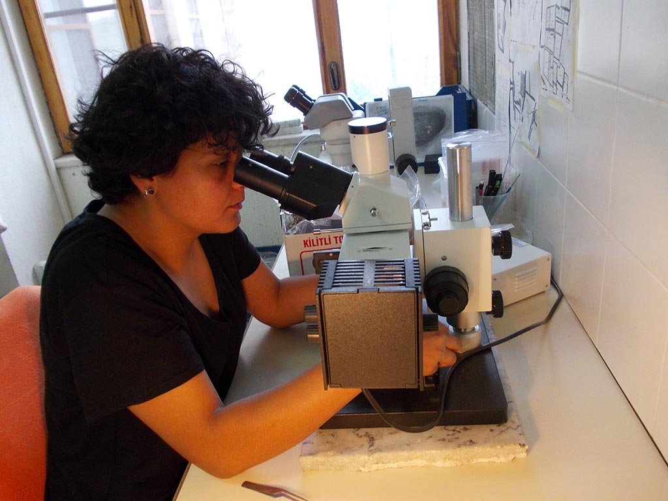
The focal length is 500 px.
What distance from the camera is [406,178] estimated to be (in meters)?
1.56

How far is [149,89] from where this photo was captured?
84 centimetres

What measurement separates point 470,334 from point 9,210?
2.47 meters

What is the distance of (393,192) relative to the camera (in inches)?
31.6

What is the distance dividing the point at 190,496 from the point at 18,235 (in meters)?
2.27

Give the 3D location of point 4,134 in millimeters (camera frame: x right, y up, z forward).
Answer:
(-1658, 587, 2502)

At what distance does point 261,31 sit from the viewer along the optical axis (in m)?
2.71

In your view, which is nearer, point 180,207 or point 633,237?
point 633,237

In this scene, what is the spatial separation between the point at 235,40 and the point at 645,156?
2.47 m

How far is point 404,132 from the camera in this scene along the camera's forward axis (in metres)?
1.95

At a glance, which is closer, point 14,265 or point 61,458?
point 61,458

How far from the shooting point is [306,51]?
2.75 metres

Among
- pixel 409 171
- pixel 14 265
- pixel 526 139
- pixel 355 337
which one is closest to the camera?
pixel 355 337

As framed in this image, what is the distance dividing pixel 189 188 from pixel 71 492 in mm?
582

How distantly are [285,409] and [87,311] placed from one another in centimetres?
33

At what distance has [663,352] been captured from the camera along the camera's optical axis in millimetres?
671

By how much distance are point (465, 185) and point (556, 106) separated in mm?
513

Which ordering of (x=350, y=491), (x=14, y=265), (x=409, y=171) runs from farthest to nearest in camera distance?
(x=14, y=265)
(x=409, y=171)
(x=350, y=491)

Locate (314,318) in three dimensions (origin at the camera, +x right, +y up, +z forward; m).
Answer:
(-0.02, -0.08, 0.59)

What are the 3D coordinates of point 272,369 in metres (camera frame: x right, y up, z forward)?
(-0.12, -0.24, 1.00)

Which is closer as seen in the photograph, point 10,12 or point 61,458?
point 61,458

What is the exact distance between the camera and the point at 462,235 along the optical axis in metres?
0.72

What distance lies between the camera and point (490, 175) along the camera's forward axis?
1.44 m
